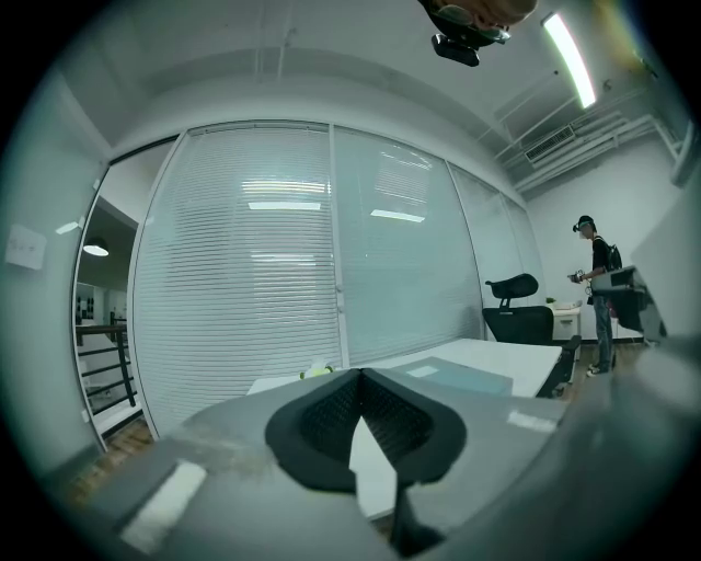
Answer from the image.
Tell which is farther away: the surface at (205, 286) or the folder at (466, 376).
The surface at (205, 286).
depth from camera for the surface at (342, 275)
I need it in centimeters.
79 centimeters.
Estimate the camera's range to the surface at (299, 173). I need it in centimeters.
82 centimeters.
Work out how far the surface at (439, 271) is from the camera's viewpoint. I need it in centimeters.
98 centimeters.
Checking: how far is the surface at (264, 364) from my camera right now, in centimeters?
62 centimeters.
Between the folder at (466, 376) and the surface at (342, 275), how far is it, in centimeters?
63 centimeters.
